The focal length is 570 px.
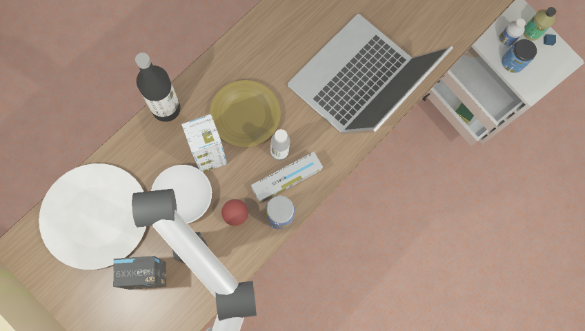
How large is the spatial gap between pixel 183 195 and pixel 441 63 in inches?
31.15

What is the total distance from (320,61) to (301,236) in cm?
88.6

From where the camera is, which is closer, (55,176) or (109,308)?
(109,308)

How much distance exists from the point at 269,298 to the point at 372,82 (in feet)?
3.323

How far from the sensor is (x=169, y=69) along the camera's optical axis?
2.381 m

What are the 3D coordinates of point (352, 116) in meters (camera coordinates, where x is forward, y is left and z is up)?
(1.509, -0.161, 0.130)

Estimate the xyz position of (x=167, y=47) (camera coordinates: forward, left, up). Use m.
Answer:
(2.407, 0.533, 0.501)

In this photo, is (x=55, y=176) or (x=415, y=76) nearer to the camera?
(x=415, y=76)

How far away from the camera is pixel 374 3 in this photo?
1613mm

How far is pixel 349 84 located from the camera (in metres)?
1.532

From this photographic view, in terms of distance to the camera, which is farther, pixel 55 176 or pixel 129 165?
pixel 55 176

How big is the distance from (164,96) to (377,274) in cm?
121.9

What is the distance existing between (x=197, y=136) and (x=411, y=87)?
0.521 m

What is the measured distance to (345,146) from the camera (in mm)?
1500

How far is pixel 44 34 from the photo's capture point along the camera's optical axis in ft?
7.863

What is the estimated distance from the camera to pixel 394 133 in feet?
7.729

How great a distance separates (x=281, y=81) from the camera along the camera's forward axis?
153.9 centimetres

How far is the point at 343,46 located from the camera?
1561 millimetres

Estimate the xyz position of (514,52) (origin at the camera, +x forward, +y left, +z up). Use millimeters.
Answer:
(1871, -734, 373)

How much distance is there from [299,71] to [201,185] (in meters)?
0.408

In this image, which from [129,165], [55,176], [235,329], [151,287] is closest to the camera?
[235,329]

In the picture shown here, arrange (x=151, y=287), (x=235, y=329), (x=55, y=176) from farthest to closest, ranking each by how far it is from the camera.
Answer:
(x=55, y=176), (x=151, y=287), (x=235, y=329)

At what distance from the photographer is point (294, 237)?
222.6cm
